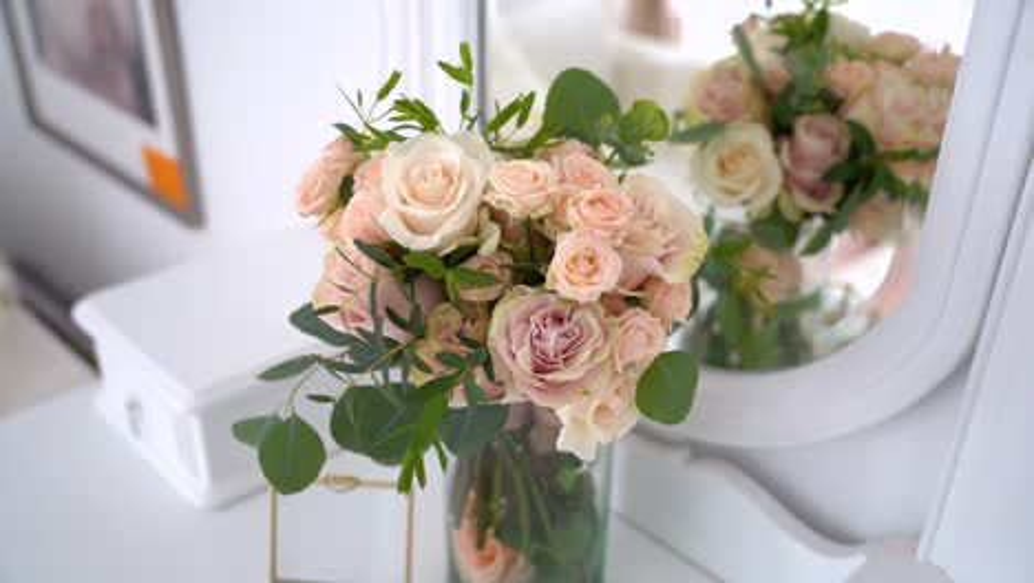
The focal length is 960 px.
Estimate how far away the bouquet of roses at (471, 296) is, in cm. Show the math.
Edge pixels: (260, 376), (697, 373)
Real span ≈ 28.0 cm
Span in pixels = √((697 − 260)² + (376 − 373)²) = 437 px
Distance from the camera = focal length × real span ÷ span in pixels = 960 × 28.0 ÷ 437 = 61.5 cm
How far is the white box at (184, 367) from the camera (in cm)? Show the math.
Edge pixels: (221, 244), (219, 505)
Real span ≈ 27.0 cm
Span in pixels = √((221 − 219)² + (505 − 244)²) = 261 px
Distance from the camera = focal length × real span ÷ span in pixels = 960 × 27.0 ÷ 261 = 99.3 cm
